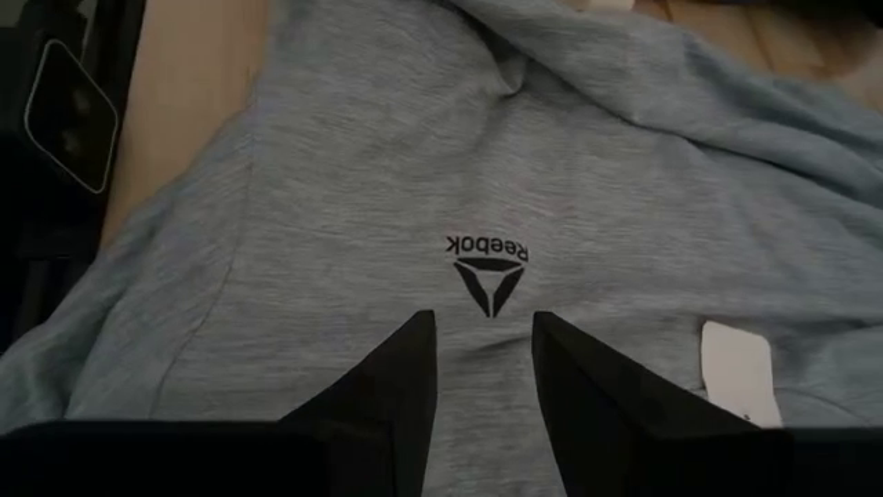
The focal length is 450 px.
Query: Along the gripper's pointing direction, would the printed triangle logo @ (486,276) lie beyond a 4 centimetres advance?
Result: Yes.
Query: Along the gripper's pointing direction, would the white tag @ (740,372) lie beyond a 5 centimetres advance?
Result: Yes.
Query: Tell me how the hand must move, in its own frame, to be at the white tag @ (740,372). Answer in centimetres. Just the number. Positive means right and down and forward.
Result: [13.9, 8.0, 9.2]
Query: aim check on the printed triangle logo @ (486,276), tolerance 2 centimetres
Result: No.
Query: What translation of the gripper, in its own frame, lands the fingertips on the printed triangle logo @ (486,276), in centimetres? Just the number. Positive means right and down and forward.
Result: [1.0, 3.0, 9.8]
